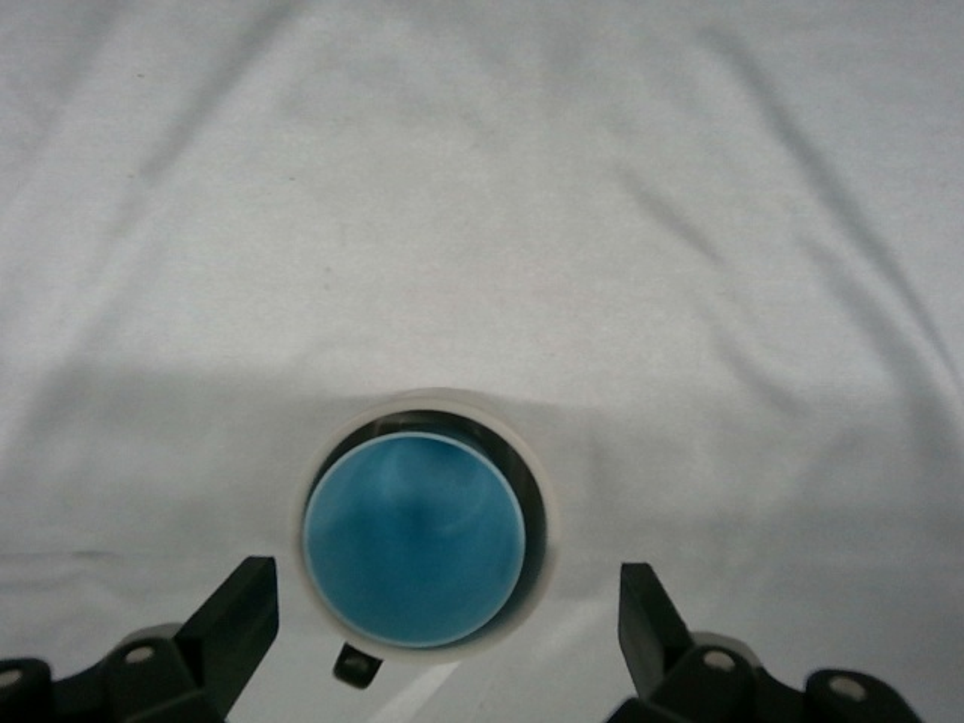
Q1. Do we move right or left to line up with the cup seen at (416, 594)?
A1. left

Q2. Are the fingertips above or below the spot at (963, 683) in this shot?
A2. above

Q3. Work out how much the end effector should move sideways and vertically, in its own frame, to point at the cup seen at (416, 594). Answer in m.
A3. left: 0.015 and down: 0.022

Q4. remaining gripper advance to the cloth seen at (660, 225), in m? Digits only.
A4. 0.125

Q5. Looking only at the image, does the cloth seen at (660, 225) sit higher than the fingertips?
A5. yes

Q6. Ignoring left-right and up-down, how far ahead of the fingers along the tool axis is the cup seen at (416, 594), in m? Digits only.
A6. 0.042

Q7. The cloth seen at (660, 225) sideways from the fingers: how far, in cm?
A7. right: 9.3

